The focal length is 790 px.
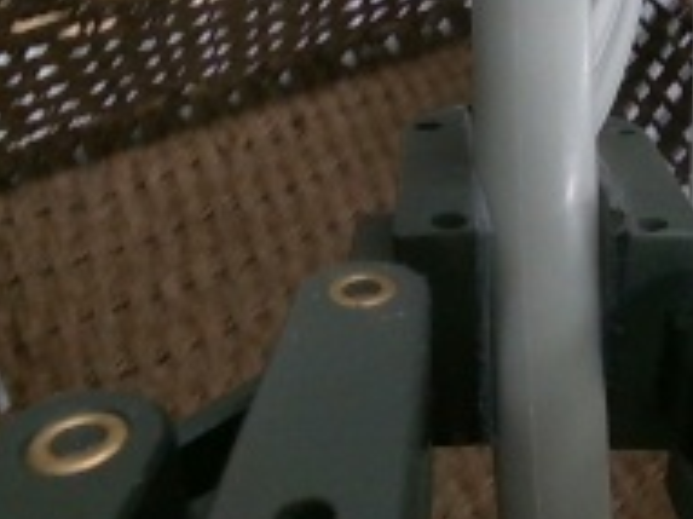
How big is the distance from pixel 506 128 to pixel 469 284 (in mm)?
18

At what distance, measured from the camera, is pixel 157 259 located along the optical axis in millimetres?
315

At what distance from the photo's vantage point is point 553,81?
8.6 centimetres

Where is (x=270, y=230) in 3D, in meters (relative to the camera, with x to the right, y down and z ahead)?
(-0.029, -0.012, 0.324)

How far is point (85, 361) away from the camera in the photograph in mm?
293

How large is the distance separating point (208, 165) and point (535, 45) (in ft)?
0.869

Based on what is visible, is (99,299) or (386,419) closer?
(386,419)

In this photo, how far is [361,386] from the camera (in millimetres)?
68

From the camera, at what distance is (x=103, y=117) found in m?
0.339

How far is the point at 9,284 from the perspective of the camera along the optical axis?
1.007 feet

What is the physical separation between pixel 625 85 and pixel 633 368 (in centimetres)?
23.0

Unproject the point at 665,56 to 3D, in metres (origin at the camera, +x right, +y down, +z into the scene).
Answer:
(0.114, -0.073, 0.267)

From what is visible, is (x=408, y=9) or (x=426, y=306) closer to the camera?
(x=426, y=306)

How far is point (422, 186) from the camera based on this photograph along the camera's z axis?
0.097m

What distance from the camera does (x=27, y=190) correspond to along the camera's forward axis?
329 mm

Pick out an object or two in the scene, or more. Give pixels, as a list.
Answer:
- grey hanger bar (538, 179)

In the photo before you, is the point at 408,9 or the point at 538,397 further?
the point at 408,9

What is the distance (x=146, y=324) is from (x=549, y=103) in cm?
23.8
